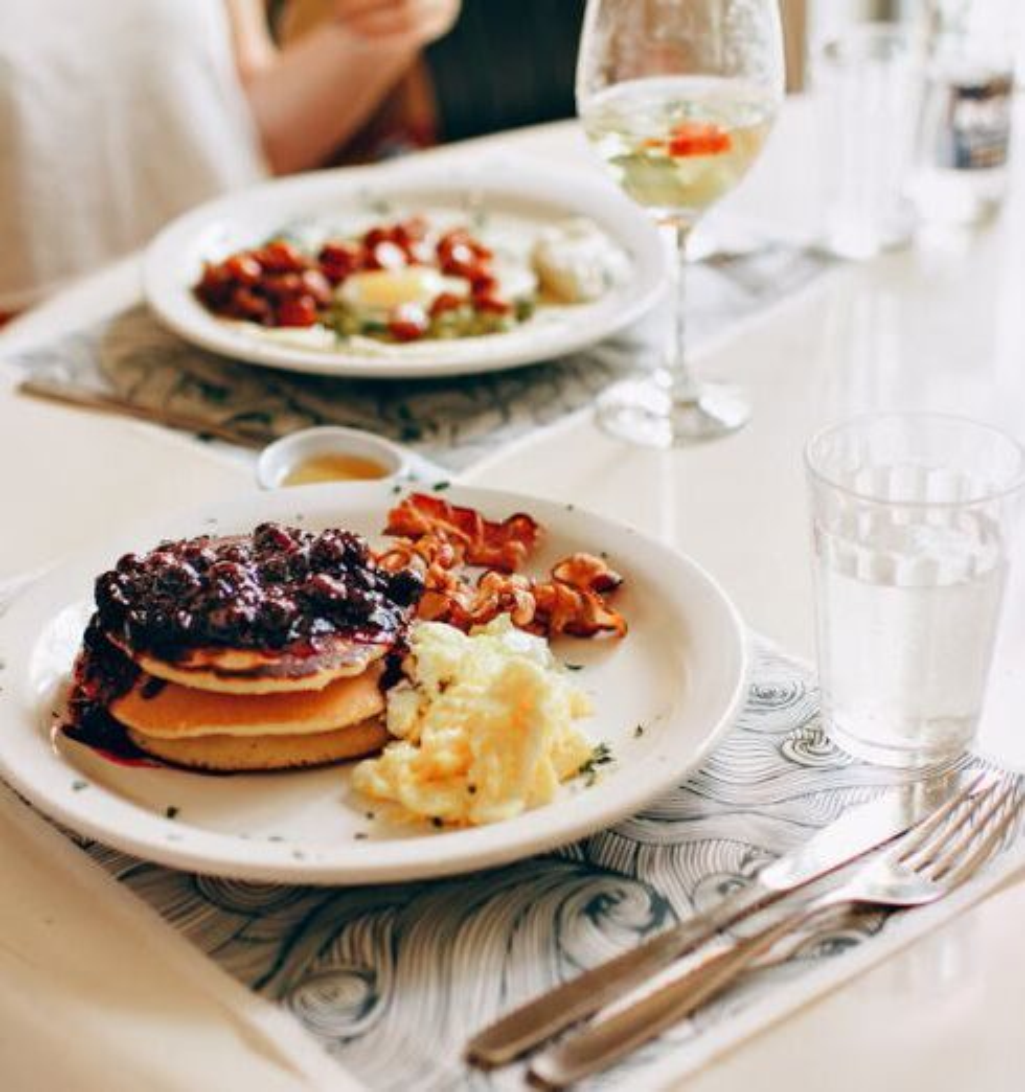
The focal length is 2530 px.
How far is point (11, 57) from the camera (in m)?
1.683
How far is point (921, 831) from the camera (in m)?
0.837
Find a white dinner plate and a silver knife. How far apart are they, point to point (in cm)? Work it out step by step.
White dinner plate: pixel (385, 201), depth ≈ 136.1 cm
Silver knife: pixel (705, 925), depth ≈ 80.2 cm
Difference in the image plane ≈ 33.2 cm
Depth difference = 136.1 − 80.2 = 55.9 cm
Straight-line distance = √(difference in the image plane² + depth difference²) = √(33.2² + 55.9²) = 65.0 cm
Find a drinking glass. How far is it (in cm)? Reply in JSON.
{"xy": [869, 134], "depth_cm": 130.3}
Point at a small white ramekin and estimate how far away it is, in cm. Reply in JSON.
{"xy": [327, 444], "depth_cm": 107.9}
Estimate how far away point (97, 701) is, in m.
0.874
